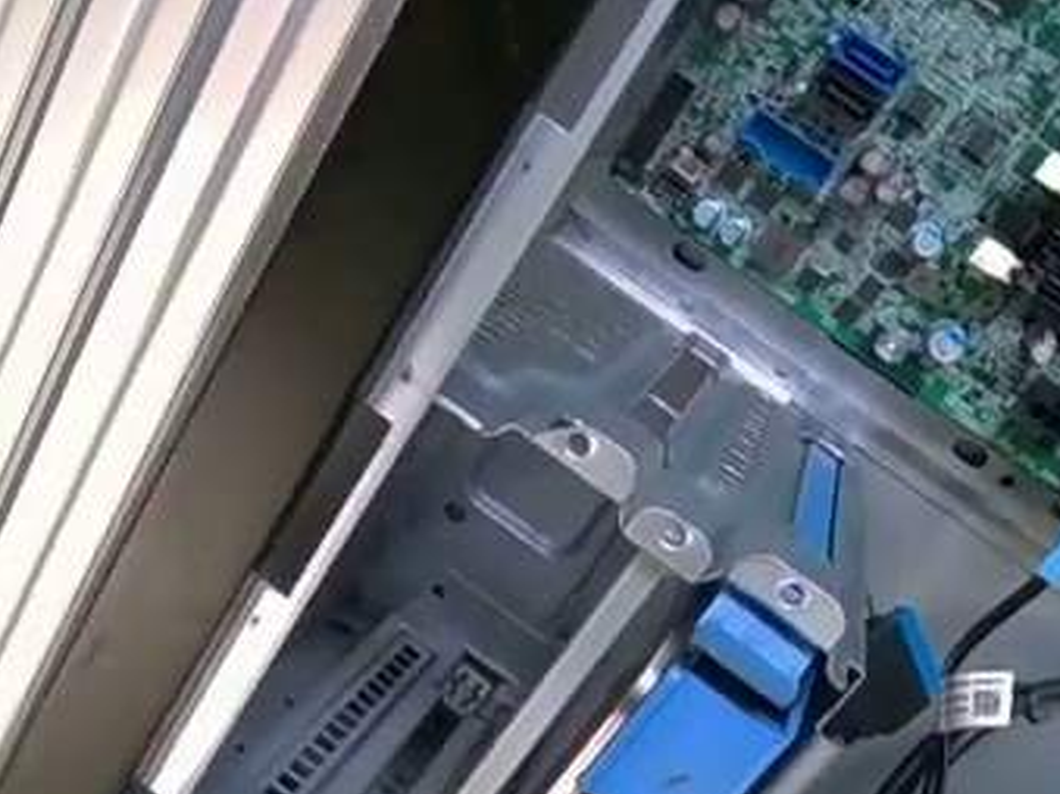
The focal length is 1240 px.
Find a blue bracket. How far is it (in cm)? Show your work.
Position in the image: (720, 717)
Endpoints: (654, 688), (767, 772)
Span in pixels = sqrt((767 - 654)**2 + (772 - 688)**2) = 141 px
True span ~ 2.1 cm
Depth = focal length * true span / span in pixels = 1240 * 2.1 / 141 = 18.5 cm
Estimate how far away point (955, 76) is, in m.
0.274
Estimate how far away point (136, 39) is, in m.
0.342
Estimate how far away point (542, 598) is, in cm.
35.7
